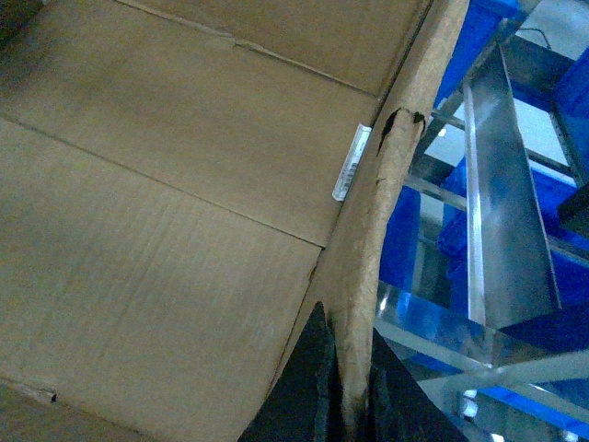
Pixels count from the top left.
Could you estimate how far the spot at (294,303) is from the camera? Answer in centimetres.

24.7

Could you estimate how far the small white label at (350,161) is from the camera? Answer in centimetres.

29.1

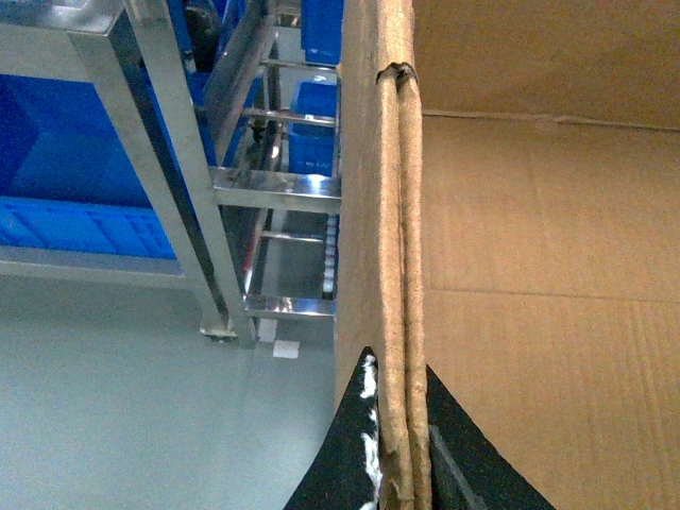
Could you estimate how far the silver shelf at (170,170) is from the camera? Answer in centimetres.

55.0

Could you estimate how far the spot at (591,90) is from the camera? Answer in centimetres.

30.2

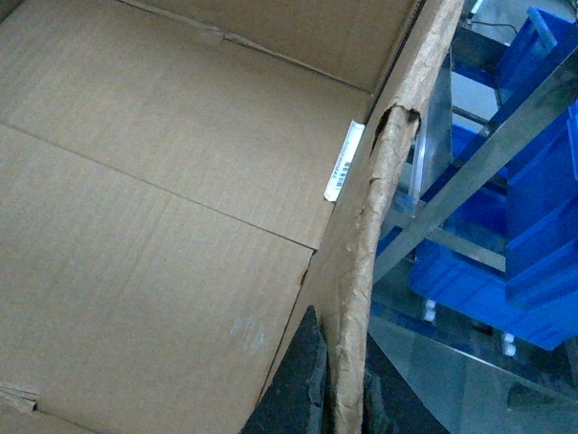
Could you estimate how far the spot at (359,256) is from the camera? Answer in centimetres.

7.8

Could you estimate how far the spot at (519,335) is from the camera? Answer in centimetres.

90.0

